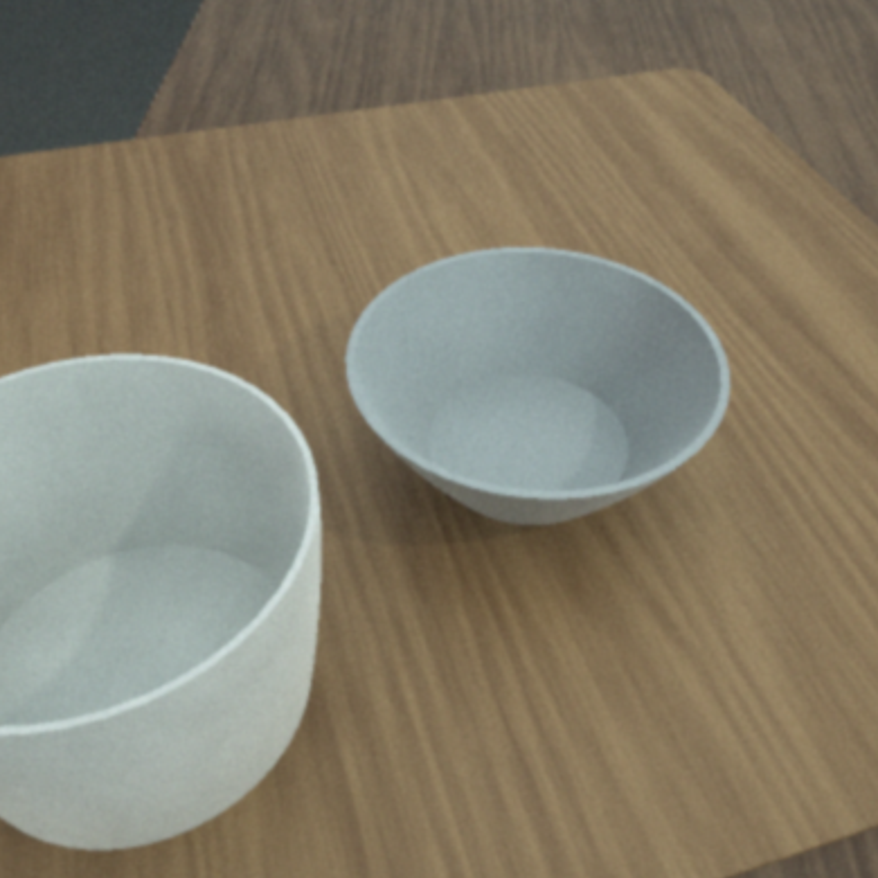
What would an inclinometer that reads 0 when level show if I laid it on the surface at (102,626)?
0°
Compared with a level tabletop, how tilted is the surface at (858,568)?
0°
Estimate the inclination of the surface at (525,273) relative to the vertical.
28°
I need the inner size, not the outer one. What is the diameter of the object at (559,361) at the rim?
11.6 centimetres
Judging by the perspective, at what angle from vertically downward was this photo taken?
45°
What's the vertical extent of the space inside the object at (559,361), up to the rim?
3.8 centimetres
